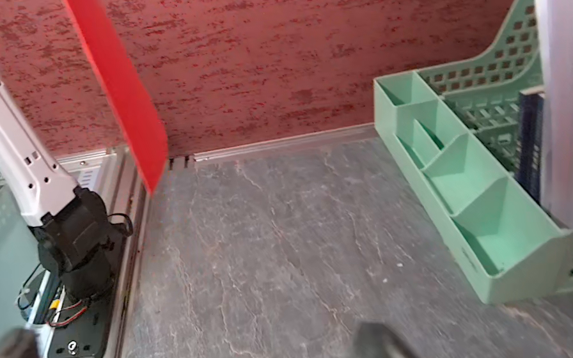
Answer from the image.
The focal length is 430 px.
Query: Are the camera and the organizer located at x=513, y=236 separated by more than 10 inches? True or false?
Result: True
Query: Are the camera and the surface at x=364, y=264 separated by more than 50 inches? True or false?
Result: False
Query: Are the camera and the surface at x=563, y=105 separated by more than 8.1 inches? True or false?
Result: True
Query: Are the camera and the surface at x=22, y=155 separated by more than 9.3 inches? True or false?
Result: True
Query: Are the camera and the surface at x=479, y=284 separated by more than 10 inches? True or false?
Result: True
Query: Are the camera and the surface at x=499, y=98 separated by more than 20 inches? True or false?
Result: True
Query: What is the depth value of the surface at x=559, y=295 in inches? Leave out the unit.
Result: 21.7
